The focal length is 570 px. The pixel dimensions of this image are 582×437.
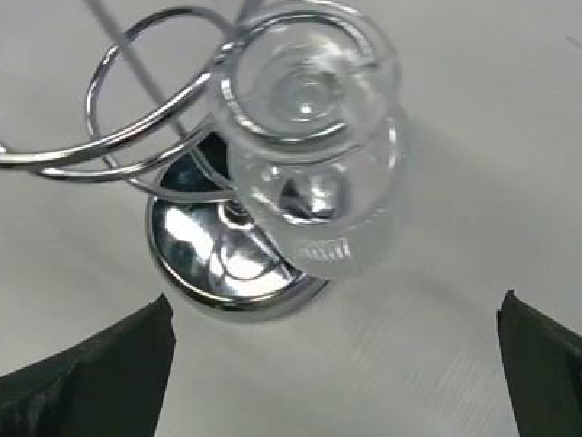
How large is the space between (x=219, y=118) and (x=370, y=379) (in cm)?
23.9

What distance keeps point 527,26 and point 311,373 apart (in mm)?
307

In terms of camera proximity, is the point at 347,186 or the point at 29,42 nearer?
the point at 347,186

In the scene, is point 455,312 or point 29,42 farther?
point 29,42

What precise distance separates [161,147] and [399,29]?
0.670ft

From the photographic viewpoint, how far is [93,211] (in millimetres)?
434

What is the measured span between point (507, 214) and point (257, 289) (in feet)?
0.580

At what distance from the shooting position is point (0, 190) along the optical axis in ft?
1.487

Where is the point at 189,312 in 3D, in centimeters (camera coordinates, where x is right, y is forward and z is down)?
(-6.8, 39.4, 6.4)

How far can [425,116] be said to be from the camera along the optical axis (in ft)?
1.360

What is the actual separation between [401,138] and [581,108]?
0.269m

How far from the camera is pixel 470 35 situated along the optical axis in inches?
17.01

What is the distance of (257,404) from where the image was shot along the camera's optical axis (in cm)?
36.4

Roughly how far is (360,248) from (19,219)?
31.5cm

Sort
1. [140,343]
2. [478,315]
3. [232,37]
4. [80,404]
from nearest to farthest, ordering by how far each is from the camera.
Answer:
[80,404], [140,343], [232,37], [478,315]

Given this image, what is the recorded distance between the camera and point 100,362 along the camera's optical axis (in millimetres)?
113

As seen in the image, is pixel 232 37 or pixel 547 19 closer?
pixel 232 37

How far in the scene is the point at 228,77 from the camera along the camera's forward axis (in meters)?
0.171

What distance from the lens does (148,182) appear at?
43.0 centimetres

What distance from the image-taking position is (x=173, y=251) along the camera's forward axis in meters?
0.394

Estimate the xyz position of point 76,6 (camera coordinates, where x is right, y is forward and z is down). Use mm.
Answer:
(-178, 505, -177)

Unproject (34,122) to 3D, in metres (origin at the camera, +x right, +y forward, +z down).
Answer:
(-0.198, 0.470, -0.074)

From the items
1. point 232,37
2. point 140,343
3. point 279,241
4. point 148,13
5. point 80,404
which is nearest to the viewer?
point 80,404
